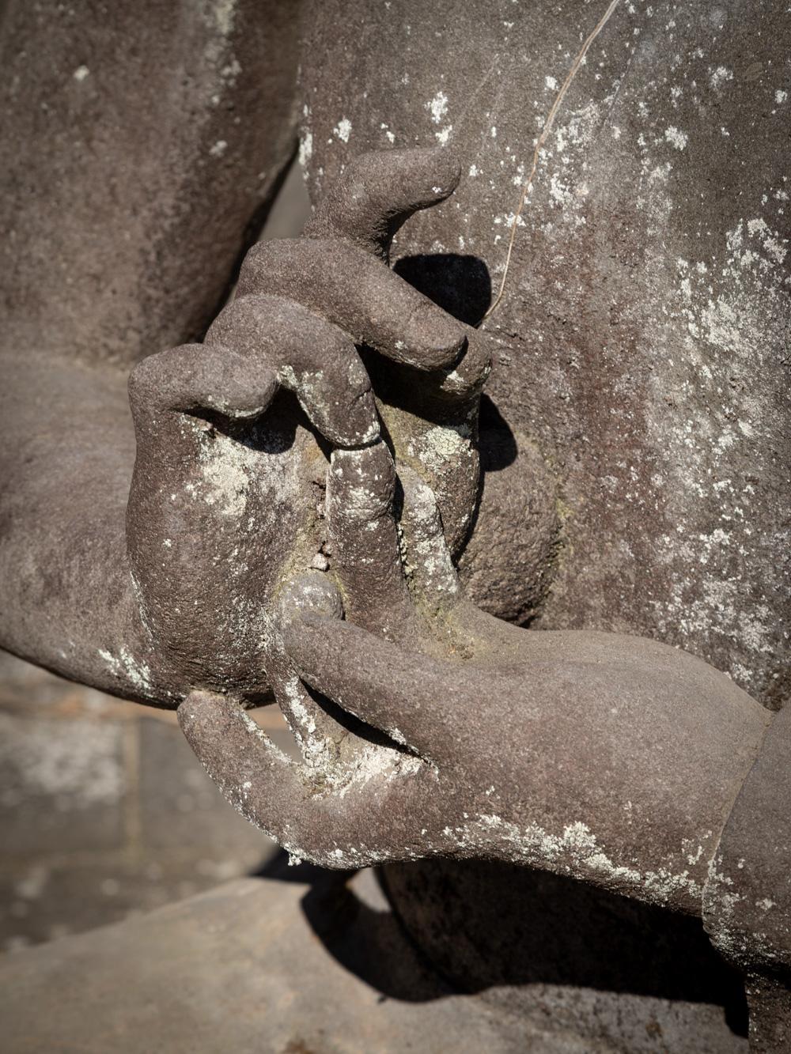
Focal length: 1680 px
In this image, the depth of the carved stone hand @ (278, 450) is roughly 81.2 cm.
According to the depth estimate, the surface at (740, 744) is 77.6 cm from the camera.
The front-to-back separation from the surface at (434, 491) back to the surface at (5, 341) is 24.3 cm.
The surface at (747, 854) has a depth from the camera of 75.0 cm.
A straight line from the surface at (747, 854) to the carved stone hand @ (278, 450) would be 28.7 cm long.
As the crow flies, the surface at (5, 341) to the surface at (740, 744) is 56.2 cm.
